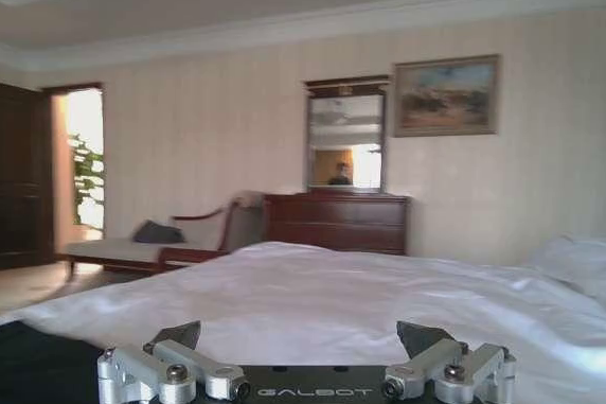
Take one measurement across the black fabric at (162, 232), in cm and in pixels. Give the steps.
Actual size: about 45.5 cm
Opposite edges: (136, 230), (183, 234)
Apparent size = sqrt((183 - 136)^2 + (234 - 230)^2) = 47 px
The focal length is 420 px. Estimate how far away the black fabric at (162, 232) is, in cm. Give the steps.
Depth = focal length * actual size / apparent size = 420 * 45.5 / 47 = 406.6 cm
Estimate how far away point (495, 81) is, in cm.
321.0
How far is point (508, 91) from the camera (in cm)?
319.5
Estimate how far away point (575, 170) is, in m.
3.074
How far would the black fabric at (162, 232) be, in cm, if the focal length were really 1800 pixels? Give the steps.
Depth = focal length * actual size / apparent size = 1800 * 45.5 / 47 = 1742.6 cm
